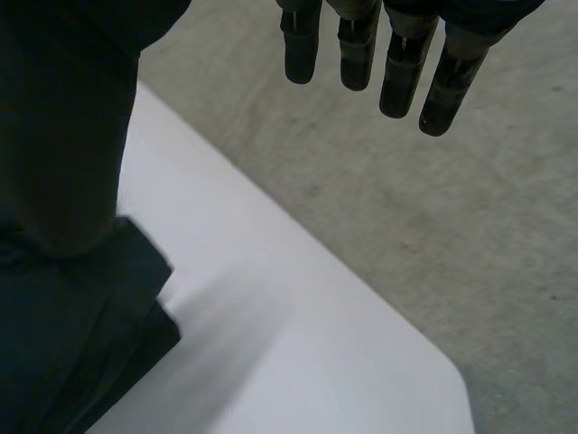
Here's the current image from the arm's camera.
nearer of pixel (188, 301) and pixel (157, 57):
pixel (188, 301)
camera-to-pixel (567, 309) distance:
59.3 cm
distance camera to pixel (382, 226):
66.8 cm
